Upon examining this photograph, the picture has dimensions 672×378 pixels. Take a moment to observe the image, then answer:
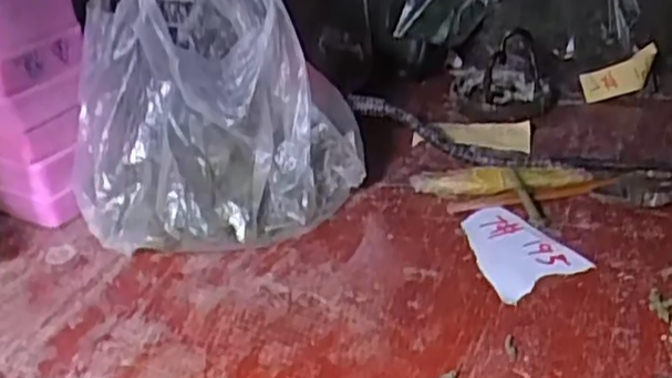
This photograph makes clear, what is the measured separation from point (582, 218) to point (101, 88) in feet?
0.828

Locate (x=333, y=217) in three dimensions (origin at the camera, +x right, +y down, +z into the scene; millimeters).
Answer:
(0, 16, 394)

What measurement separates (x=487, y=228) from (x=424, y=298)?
0.222 feet

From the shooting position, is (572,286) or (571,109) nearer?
(572,286)

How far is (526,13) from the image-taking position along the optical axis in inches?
22.39

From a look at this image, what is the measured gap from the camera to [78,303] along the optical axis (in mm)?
345

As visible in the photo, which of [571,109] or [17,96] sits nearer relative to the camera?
[17,96]

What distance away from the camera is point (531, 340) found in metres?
0.302

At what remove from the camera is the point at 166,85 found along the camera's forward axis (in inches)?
14.66

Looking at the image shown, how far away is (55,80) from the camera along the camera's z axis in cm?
38.0

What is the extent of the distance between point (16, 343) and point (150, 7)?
0.154 metres

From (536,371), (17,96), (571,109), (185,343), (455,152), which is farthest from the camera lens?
(571,109)

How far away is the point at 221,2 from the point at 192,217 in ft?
0.331

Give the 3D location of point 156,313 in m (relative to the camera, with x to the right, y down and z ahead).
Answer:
(-0.079, 0.056, 0.335)

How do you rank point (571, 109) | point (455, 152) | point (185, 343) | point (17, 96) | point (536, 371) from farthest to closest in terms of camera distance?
point (571, 109) → point (455, 152) → point (17, 96) → point (185, 343) → point (536, 371)

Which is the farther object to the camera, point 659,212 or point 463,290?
point 659,212

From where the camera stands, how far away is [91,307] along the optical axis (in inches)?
13.43

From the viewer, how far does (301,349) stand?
0.307 meters

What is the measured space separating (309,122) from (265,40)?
0.049 metres

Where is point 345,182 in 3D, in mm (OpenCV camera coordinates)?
(7, -3, 405)

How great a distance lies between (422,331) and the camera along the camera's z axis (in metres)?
0.313

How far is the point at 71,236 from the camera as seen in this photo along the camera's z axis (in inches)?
15.33

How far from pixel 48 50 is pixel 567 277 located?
0.883 feet
